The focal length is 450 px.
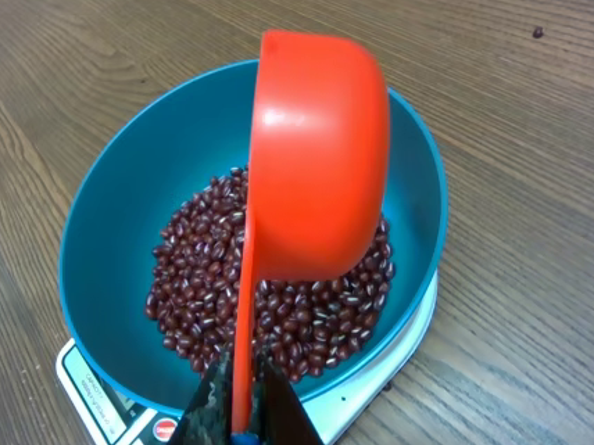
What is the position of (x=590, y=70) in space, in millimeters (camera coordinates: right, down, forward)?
(187, -98, 304)

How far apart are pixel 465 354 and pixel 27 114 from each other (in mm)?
438

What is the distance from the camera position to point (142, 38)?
0.44m

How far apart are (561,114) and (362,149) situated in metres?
0.25

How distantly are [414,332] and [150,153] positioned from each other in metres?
0.17

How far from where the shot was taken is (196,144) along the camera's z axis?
0.831 feet

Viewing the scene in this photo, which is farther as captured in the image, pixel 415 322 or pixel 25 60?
pixel 25 60

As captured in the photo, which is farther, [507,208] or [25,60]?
[25,60]

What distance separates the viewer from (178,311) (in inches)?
8.74

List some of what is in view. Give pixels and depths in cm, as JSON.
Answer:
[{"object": "beans", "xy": [197, 283], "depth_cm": 22.4}, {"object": "bowl", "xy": [114, 234], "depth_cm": 22.7}, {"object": "tilted scoop", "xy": [322, 153], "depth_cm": 9.3}]

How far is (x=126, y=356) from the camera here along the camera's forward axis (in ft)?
0.62

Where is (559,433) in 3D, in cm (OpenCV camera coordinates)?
(11.8, 9.5, 21.4)

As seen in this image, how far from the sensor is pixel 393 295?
8.25 inches

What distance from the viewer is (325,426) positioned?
8.46 inches

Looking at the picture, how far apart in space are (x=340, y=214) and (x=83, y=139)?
0.36 m

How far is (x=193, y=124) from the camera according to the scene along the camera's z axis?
0.801 feet

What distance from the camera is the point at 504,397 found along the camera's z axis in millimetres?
225

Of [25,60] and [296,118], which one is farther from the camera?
[25,60]
